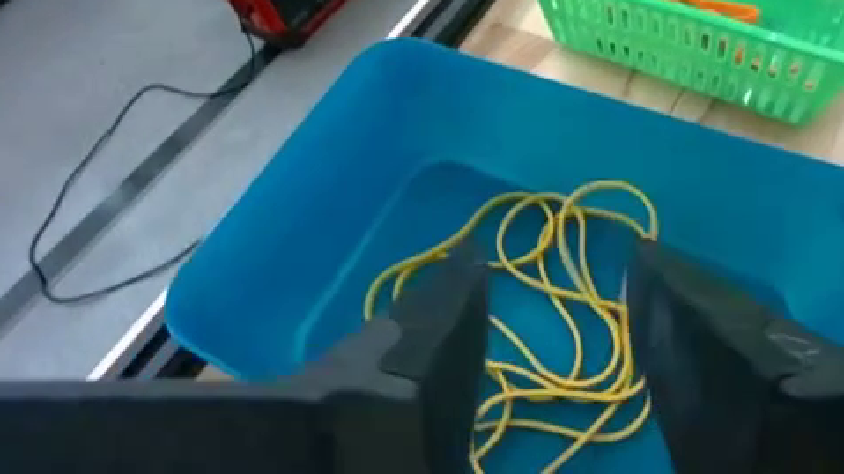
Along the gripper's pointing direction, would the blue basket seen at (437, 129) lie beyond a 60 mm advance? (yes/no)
Yes.
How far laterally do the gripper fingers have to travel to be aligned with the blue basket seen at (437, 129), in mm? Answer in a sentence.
For the fingers to line up with the blue basket seen at (437, 129), the hand should shift 40 mm left.
